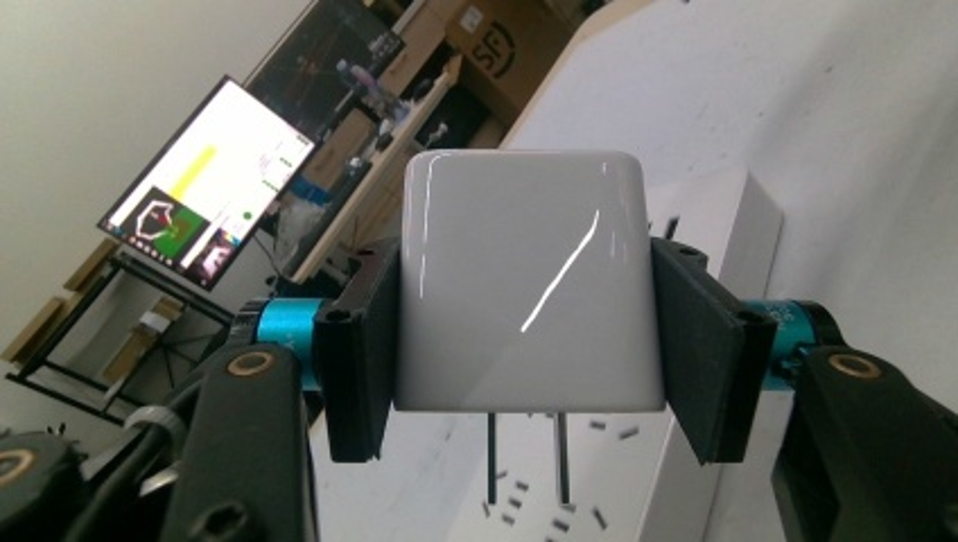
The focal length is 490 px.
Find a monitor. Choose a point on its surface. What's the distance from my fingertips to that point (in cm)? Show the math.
Where the fingertips would meet: at (524, 298), depth ≈ 11.2 cm
Monitor: at (184, 215), depth ≈ 152.4 cm
Ahead = object depth − fingertip depth = 152.4 − 11.2 = 141.2 cm
Right of the fingertips ≈ -92.8 cm
Down from the fingertips ≈ -17.4 cm
Straight-line distance = √(ahead² + right² + down²) = √(141.2² + (-92.8)² + (-17.4)²) = 169.9 cm
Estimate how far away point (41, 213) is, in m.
2.190
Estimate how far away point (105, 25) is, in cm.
218.5
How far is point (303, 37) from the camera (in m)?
1.632
